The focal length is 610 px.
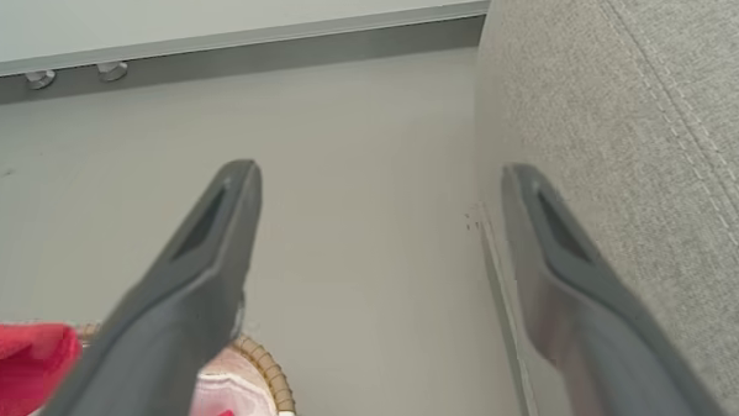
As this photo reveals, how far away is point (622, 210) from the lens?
22.7 cm

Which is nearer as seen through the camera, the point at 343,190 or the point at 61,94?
the point at 343,190

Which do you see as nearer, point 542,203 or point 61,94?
point 542,203

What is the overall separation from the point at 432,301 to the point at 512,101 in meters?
0.264

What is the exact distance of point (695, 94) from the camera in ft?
0.708

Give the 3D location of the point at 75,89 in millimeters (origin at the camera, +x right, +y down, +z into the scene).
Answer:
(-389, -156, 778)

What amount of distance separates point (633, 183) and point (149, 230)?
51.6cm

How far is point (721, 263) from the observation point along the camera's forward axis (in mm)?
191

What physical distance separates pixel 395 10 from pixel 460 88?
118 millimetres

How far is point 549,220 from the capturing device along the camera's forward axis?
0.093 m

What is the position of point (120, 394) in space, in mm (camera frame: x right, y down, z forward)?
(-27, 20, 68)

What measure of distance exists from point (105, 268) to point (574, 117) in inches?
19.69

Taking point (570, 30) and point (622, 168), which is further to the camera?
point (570, 30)

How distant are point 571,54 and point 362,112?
17.19 inches

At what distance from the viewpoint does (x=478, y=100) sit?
412 millimetres

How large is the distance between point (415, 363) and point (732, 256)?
13.88 inches

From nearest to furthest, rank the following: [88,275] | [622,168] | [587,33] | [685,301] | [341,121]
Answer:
[685,301], [622,168], [587,33], [88,275], [341,121]

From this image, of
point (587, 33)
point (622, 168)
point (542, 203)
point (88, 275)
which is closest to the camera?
point (542, 203)

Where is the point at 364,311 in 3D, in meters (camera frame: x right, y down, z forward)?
(-0.005, 0.090, 0.548)

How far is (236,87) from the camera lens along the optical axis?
0.746m

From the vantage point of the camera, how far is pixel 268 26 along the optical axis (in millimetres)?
686

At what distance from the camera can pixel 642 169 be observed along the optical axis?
22.3 centimetres

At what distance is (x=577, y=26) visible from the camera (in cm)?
27.2
